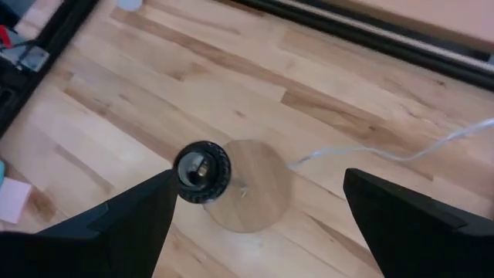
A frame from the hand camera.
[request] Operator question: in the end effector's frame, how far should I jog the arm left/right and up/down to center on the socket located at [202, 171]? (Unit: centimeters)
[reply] 4.7 left / 4.6 down
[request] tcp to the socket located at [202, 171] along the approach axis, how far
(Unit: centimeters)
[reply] 9.3
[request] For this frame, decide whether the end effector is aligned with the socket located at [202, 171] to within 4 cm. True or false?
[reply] false
